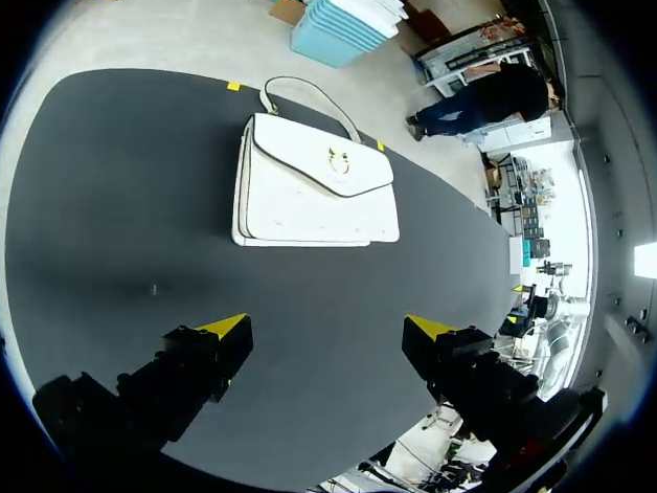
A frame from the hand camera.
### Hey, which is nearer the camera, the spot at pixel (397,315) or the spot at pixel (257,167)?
The spot at pixel (257,167)

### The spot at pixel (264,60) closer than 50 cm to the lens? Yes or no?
No

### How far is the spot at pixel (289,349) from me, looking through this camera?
About 25.5 cm

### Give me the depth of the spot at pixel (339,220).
About 22.7 cm

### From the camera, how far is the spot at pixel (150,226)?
About 17.0 cm

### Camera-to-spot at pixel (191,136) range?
About 19.5 cm

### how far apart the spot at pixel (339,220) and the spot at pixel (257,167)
About 9.7 cm

